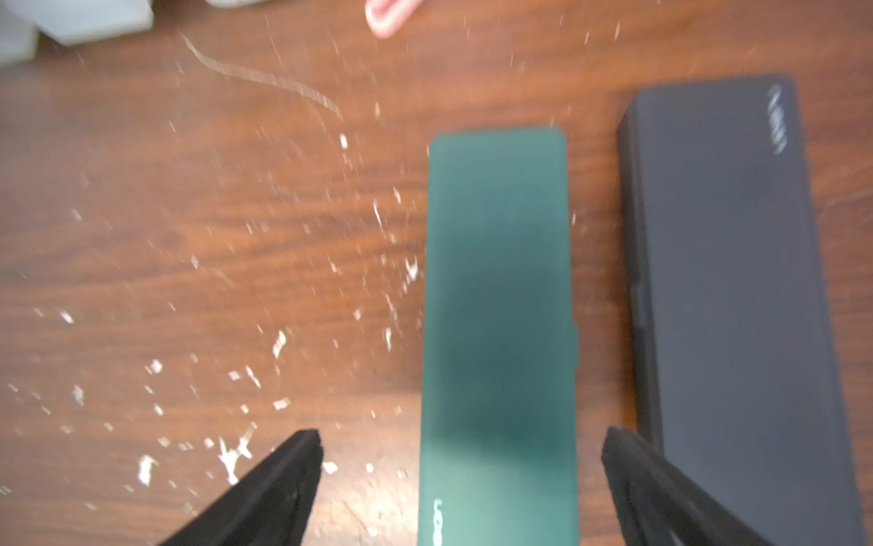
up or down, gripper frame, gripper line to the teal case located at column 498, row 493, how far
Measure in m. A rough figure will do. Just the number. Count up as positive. -0.05
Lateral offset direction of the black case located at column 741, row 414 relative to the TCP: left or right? right
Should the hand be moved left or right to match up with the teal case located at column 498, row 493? right
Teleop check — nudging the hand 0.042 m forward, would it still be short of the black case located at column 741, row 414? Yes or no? No
